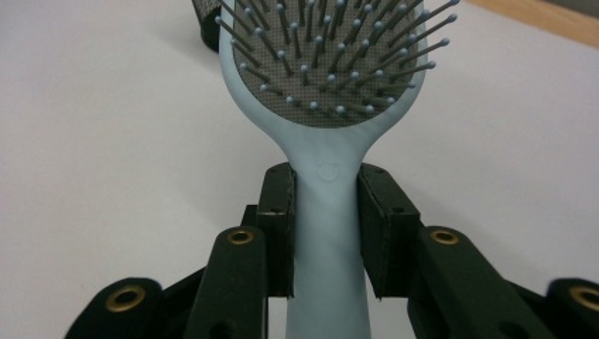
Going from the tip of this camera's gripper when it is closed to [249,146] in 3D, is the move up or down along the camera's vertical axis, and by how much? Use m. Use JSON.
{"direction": "up", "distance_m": 0.023}

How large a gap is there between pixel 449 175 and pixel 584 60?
190 mm

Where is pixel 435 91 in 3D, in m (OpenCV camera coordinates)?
(0.112, -0.064, 0.250)

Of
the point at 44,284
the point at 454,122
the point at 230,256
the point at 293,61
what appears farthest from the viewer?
the point at 454,122

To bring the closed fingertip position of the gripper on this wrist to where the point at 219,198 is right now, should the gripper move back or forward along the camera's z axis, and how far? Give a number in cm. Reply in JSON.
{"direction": "forward", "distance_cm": 8.7}

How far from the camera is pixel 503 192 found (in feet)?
0.655

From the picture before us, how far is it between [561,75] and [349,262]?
0.290m

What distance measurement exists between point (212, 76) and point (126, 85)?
72 millimetres

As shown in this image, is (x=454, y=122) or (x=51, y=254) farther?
(x=454, y=122)

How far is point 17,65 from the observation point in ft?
0.882

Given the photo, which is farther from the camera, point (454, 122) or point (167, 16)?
point (167, 16)

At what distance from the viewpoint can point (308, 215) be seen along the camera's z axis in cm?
9.0

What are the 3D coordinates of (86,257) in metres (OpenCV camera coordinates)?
(-0.124, 0.052, 0.178)

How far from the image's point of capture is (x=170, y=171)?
0.210 metres

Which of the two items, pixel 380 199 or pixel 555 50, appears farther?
pixel 555 50

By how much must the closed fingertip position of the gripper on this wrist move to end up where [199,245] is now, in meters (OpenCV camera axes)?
(-0.068, 0.039, 0.070)

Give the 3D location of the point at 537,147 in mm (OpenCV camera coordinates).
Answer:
(172, -15, 219)

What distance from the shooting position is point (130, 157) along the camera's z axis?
216 millimetres

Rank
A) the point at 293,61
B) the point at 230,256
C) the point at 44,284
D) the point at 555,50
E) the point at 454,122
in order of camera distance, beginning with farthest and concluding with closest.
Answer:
the point at 555,50, the point at 454,122, the point at 44,284, the point at 293,61, the point at 230,256

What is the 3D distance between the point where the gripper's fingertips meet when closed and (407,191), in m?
0.109

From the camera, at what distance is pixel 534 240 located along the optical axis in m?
0.183

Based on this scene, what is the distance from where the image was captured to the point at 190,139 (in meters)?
0.225

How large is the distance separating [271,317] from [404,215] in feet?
0.388

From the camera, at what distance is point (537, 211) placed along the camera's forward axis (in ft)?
0.633

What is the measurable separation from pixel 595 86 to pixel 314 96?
29.0 cm

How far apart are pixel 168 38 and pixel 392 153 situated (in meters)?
0.231

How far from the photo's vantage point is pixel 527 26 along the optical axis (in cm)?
29.7
